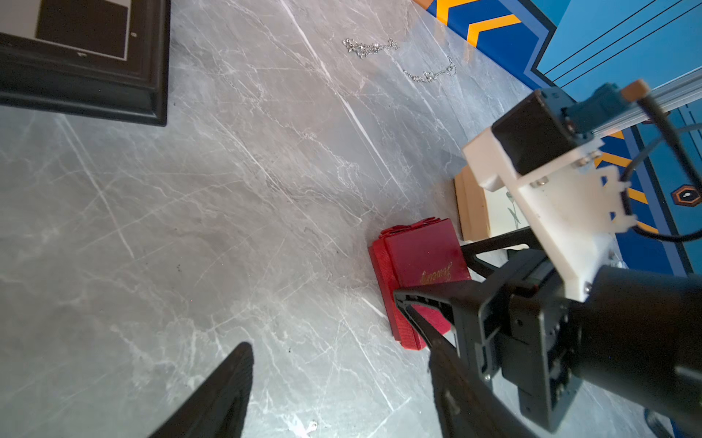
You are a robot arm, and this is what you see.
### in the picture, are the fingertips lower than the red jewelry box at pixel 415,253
Yes.

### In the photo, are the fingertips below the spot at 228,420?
No.

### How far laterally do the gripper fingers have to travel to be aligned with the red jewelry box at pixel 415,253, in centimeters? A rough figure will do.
Right by 6 centimeters.

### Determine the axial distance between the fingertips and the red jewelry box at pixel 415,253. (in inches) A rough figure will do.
Around 4 inches.

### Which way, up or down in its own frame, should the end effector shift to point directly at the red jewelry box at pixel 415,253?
Down.

